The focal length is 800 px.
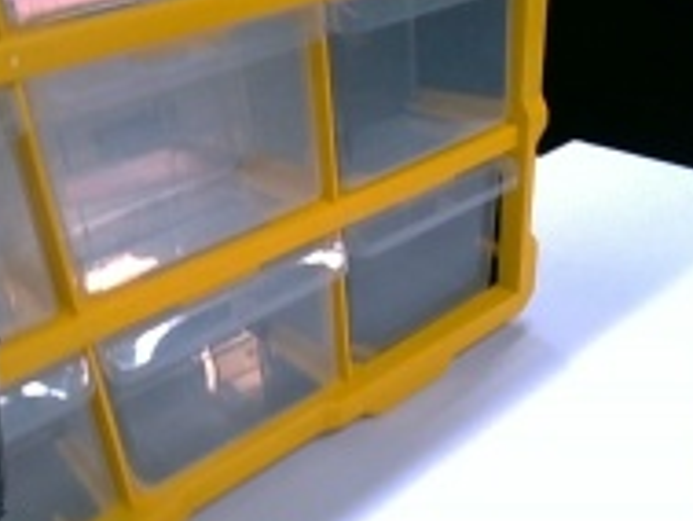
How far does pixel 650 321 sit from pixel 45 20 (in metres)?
0.361

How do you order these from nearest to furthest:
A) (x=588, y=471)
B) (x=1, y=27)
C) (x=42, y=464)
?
(x=1, y=27) → (x=42, y=464) → (x=588, y=471)

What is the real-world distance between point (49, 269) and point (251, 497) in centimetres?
15.0

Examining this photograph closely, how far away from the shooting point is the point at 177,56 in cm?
26.4

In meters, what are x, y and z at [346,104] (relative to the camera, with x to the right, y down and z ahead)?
(-0.001, -0.064, 0.333)

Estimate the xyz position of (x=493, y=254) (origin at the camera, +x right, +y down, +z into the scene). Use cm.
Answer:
(7.9, -0.2, 44.7)

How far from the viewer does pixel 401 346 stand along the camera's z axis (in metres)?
0.411

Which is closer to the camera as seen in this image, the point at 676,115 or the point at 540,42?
the point at 540,42

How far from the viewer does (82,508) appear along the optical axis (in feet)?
0.995

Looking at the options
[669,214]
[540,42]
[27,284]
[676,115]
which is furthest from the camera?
[676,115]

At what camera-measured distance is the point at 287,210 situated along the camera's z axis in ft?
1.081

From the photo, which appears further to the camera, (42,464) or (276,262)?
(276,262)

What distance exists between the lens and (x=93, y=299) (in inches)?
10.82

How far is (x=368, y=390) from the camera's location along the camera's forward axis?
0.386 meters

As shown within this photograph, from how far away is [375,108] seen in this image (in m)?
0.345

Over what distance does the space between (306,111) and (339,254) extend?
6.3 cm

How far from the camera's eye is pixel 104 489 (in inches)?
12.09

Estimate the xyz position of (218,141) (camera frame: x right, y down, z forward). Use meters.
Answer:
(-0.048, -0.044, 0.297)

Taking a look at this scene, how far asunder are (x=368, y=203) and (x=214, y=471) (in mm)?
134

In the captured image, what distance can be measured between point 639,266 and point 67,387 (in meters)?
0.377

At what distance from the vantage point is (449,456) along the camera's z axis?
37.3 centimetres

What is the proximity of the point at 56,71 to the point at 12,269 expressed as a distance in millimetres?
66

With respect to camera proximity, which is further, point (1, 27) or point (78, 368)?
point (78, 368)
